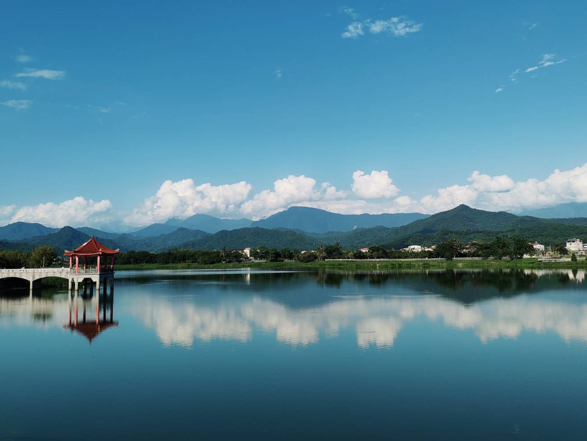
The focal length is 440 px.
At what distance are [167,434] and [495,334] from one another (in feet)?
58.6

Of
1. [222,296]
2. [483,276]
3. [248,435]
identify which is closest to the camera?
[248,435]

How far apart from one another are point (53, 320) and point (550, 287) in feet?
151

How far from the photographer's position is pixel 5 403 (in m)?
13.7

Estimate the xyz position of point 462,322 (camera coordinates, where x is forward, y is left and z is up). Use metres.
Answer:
(25.97, -10.12, -6.13)

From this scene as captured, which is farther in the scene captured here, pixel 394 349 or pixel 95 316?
pixel 95 316

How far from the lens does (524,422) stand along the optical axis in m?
11.7

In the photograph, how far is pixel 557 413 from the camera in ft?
40.2

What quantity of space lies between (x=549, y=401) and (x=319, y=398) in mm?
6997

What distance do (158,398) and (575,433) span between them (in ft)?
38.8

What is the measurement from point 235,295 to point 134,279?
3191 centimetres

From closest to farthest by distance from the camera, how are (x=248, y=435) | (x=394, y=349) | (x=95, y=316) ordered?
(x=248, y=435)
(x=394, y=349)
(x=95, y=316)

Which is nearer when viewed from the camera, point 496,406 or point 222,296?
point 496,406

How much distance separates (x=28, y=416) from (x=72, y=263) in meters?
40.9

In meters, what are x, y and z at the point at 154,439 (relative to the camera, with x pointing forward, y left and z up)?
(10.97, 3.42, -5.43)

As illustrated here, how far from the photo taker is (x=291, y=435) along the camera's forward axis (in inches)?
438

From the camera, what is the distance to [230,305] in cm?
3480

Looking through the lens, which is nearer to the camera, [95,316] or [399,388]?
[399,388]

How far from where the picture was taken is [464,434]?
36.0 ft

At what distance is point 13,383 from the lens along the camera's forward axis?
627 inches

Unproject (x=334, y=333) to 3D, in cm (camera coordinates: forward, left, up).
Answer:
(2328, -218, -602)

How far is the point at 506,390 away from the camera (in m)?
14.3

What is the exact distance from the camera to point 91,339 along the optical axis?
23.7 meters
